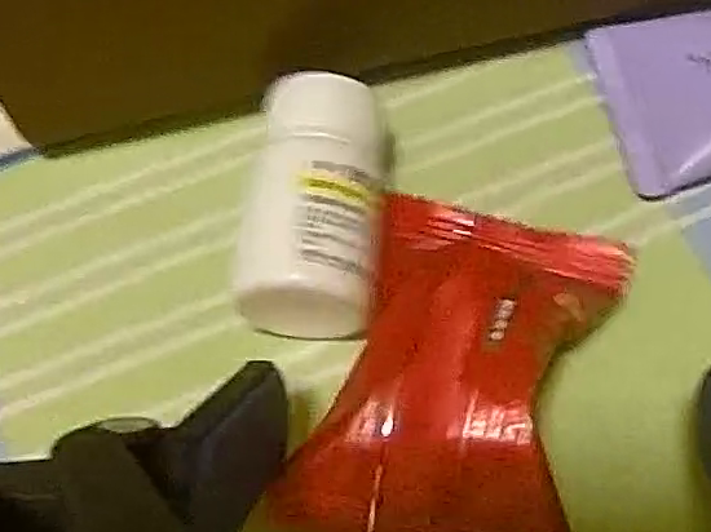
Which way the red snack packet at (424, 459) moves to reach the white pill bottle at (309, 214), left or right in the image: left.
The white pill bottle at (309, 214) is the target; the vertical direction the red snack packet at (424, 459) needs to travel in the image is up.
